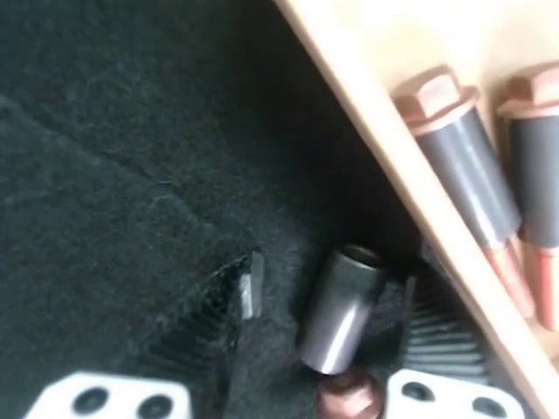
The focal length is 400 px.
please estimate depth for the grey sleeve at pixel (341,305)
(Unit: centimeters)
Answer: 11.0 centimeters
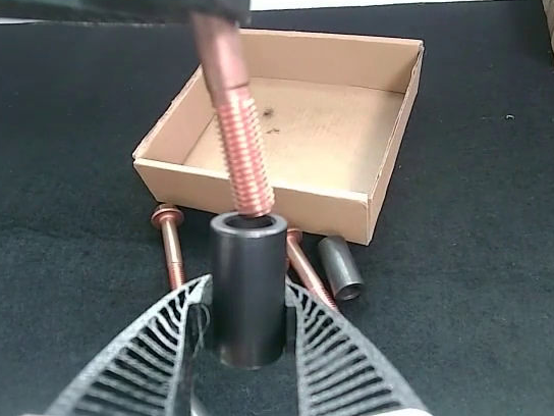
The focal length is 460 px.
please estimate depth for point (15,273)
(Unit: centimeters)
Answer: 30.9 centimeters
